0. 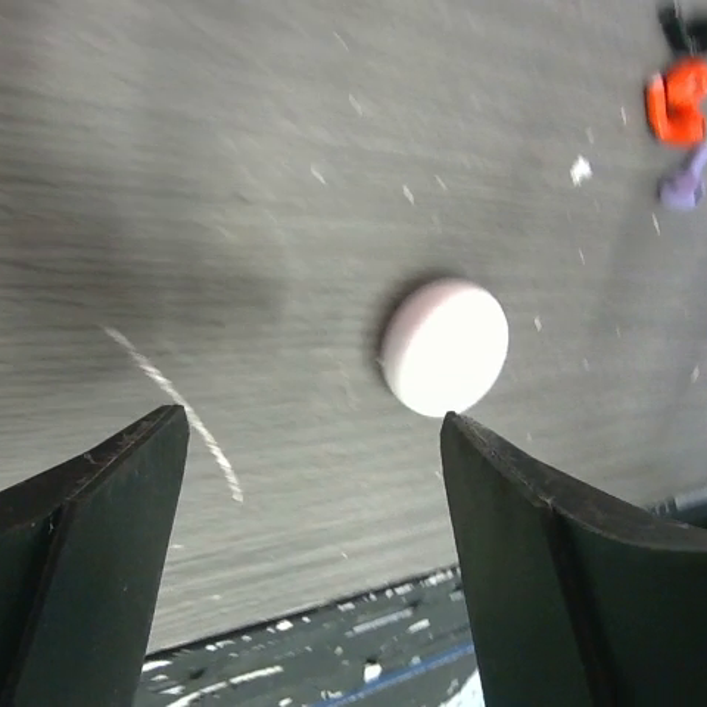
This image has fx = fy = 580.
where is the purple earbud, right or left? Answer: Right
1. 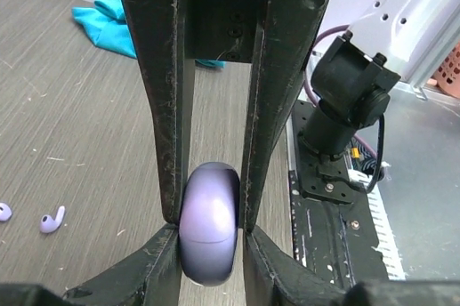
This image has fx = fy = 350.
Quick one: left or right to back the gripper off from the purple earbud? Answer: Right
